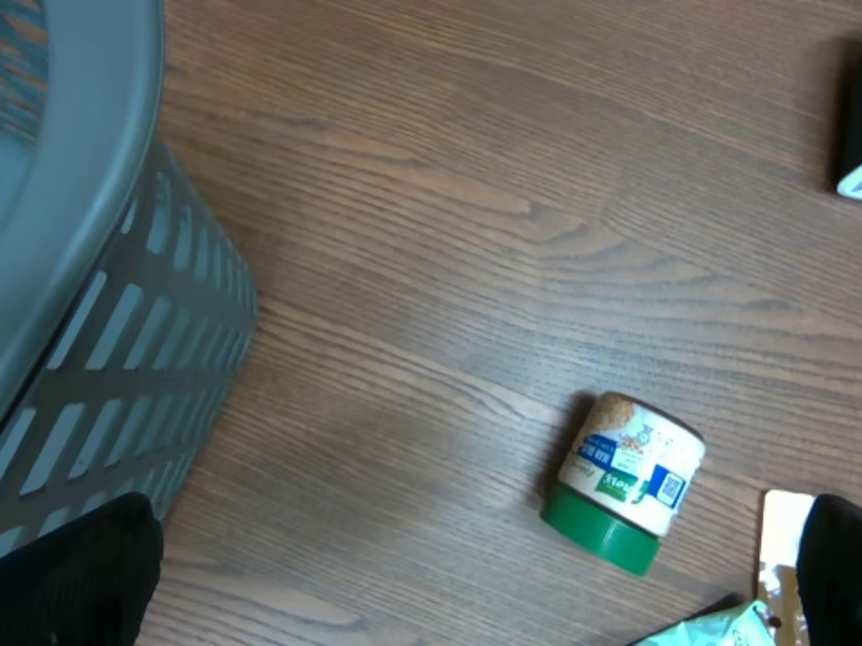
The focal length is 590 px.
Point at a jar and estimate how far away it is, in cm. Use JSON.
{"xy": [616, 496], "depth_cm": 30.6}
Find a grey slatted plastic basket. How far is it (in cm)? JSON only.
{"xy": [65, 286], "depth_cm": 9.8}
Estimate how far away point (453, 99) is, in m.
0.396
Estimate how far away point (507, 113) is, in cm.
39.7
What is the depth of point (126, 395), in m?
0.190
